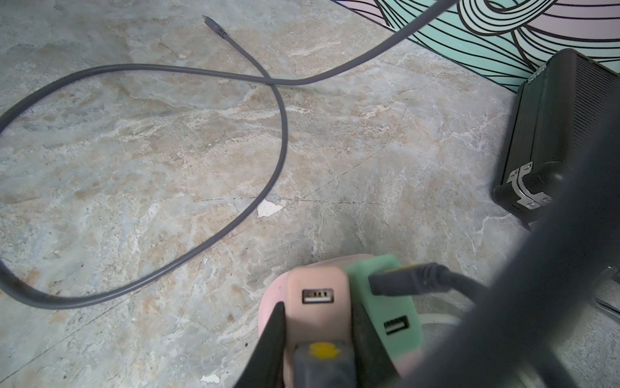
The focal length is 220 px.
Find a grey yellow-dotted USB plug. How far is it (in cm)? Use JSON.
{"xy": [322, 366], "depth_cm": 7.0}
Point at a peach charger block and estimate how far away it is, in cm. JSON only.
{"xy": [317, 282], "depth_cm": 9.1}
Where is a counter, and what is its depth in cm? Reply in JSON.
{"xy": [134, 202], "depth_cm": 17.6}
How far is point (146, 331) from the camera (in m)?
0.14
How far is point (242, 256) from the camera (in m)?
0.17
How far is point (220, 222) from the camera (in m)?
0.18
